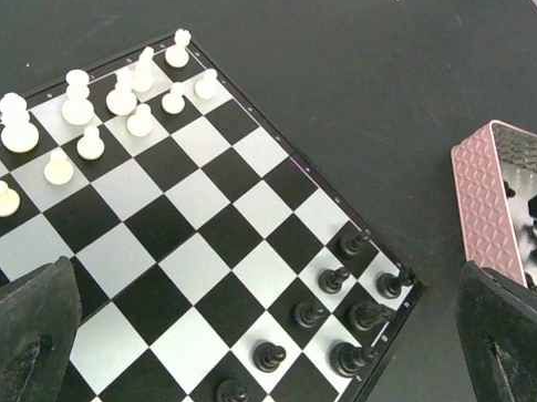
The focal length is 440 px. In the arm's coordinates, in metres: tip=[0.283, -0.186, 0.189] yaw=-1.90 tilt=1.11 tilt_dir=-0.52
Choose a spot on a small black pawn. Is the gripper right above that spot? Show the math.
Small black pawn: pixel (347, 359)
Where the gripper would land: (152, 381)
Error right in the image ≈ 0.108 m
Error up in the image ≈ 0.017 m
Image right, in the arm's axes = (cos(yaw), sin(yaw)) = (cos(-1.90), sin(-1.90)) = (-0.323, -0.946)
Image up, in the arm's axes = (-sin(yaw), cos(yaw)) = (0.946, -0.323)
Move = error right * image right + error up * image up = 0.108 * (-0.323, -0.946) + 0.017 * (0.946, -0.323) = (-0.019, -0.108) m
New position = tip + move = (0.283, -0.186) + (-0.019, -0.108) = (0.264, -0.294) m
Length of the move = sqrt((-0.019)^2 + (-0.108)^2) = 0.110 m
Lined up (within 0.02 m)? 0.110 >= 0.02, so no
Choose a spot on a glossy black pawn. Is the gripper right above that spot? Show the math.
Glossy black pawn: pixel (349, 243)
Where the gripper would land: (152, 381)
Error right in the image ≈ 0.119 m
Error up in the image ≈ 0.091 m
Image right, in the arm's axes = (cos(yaw), sin(yaw)) = (cos(-1.90), sin(-1.90)) = (-0.323, -0.946)
Image up, in the arm's axes = (-sin(yaw), cos(yaw)) = (0.946, -0.323)
Move = error right * image right + error up * image up = 0.119 * (-0.323, -0.946) + 0.091 * (0.946, -0.323) = (0.048, -0.142) m
New position = tip + move = (0.283, -0.186) + (0.048, -0.142) = (0.331, -0.328) m
Length of the move = sqrt(0.048^2 + (-0.142)^2) = 0.150 m
Lined up (within 0.02 m)? 0.150 >= 0.02, so no
